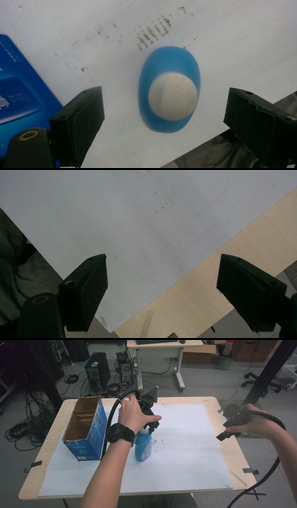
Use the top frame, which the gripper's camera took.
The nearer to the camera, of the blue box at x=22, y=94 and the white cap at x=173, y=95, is the white cap.
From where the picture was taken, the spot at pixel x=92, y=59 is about 29 centimetres away.
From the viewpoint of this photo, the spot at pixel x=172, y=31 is 27 centimetres away.
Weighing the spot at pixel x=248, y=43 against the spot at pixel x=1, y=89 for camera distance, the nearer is the spot at pixel x=1, y=89.
